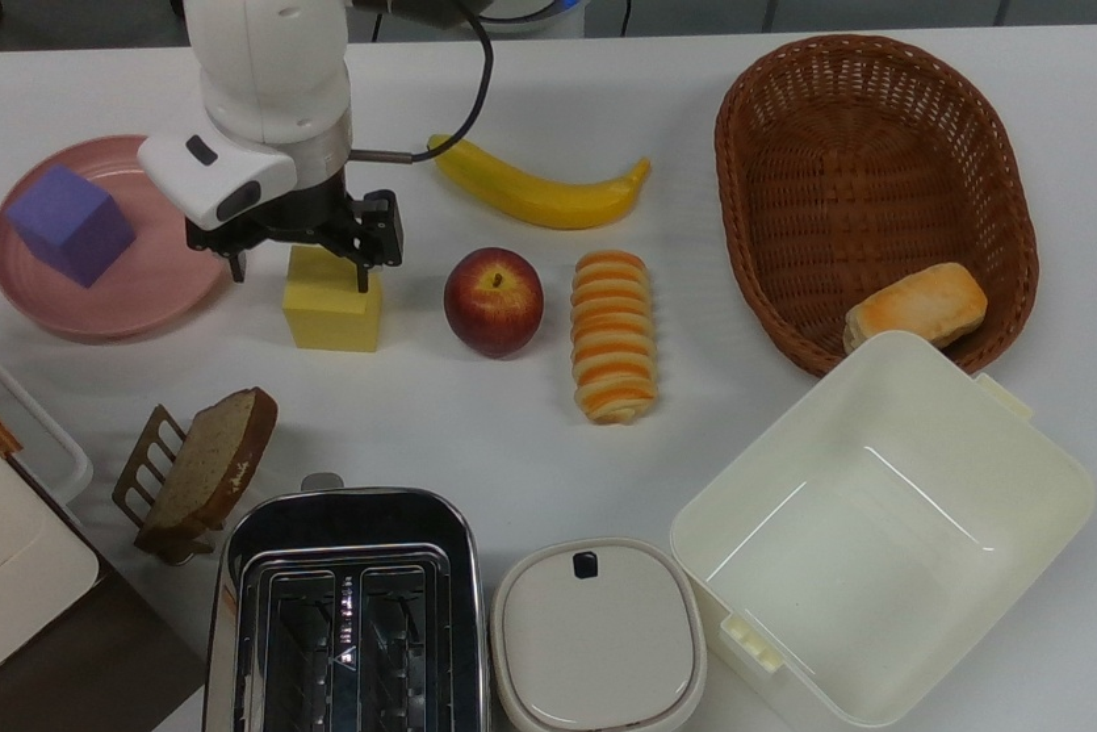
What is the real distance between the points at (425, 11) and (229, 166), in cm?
14.9
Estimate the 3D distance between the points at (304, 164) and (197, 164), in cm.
6.2
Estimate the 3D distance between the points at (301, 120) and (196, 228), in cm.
18.3
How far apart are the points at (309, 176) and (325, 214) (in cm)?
6.0
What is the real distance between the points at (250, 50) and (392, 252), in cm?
24.6
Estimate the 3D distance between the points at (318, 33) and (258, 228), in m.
0.22
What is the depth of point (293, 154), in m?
0.71
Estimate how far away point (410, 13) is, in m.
0.71
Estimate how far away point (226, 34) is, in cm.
61.6
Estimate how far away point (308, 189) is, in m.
0.75
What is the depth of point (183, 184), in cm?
69.8
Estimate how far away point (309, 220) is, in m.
0.78
